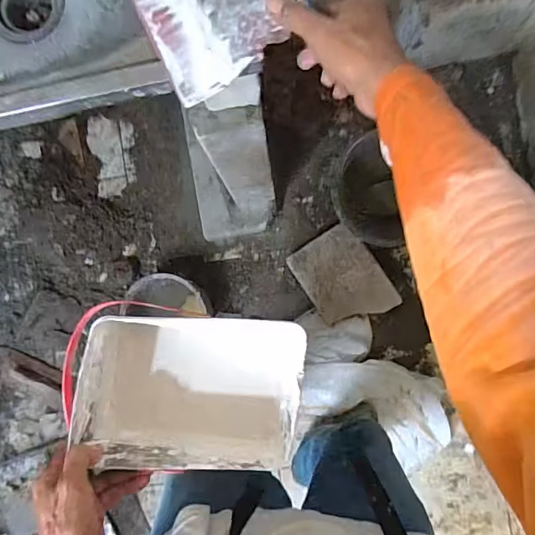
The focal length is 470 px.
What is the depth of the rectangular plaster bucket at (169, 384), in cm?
56.6
